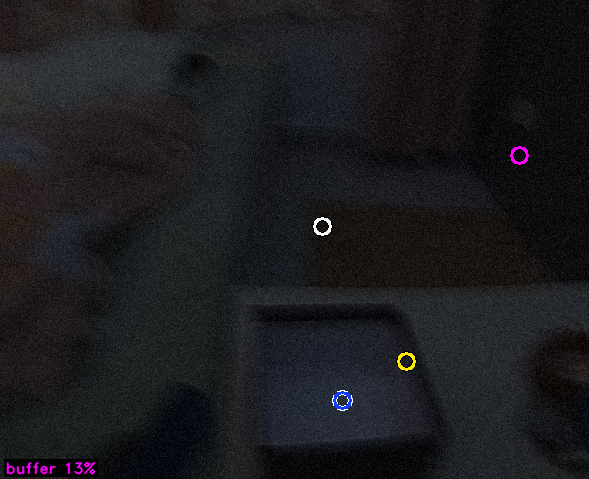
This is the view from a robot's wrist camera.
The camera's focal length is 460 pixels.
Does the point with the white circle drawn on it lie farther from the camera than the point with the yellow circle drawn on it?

yes

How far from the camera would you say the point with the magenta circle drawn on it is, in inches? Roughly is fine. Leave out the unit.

55

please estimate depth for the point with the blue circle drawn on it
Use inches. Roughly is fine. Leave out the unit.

13

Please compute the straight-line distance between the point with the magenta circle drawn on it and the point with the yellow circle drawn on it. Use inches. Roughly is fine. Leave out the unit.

53

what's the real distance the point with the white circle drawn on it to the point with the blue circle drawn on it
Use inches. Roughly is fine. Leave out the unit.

44

